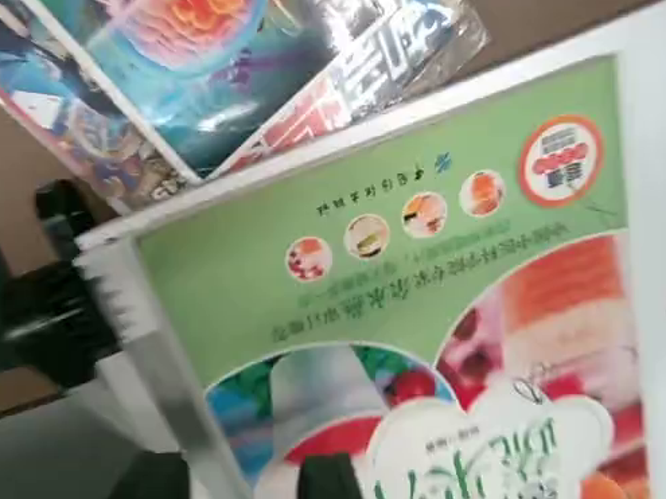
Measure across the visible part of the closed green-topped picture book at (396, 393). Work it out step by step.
Actual span ≈ 16.8 cm
Endpoints: (236, 455), (630, 304)
Span in pixels = √((630 - 236)² + (455 - 304)²) = 422 px
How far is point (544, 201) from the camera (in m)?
0.186
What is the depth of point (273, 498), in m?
0.221
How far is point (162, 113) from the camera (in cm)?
25.5
